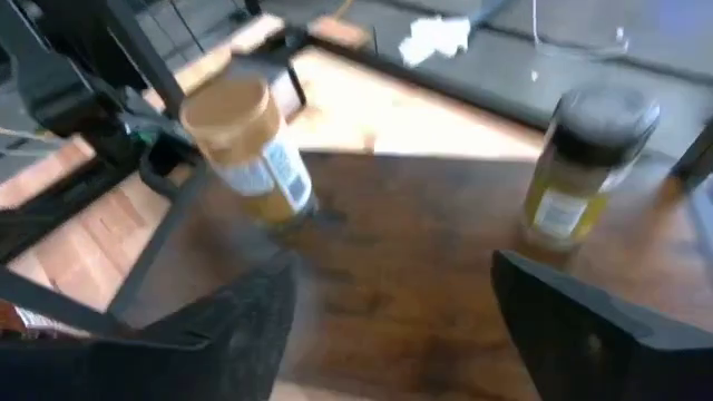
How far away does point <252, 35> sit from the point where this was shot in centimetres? 74 centimetres
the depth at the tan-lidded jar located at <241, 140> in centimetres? 22 centimetres
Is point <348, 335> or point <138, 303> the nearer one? point <348, 335>
